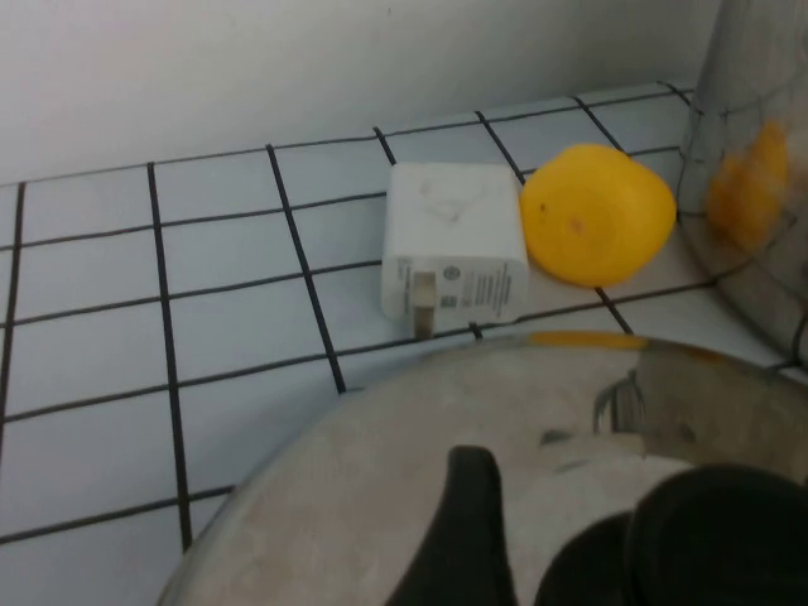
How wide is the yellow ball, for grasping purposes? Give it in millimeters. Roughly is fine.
55
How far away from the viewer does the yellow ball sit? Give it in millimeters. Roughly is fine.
294
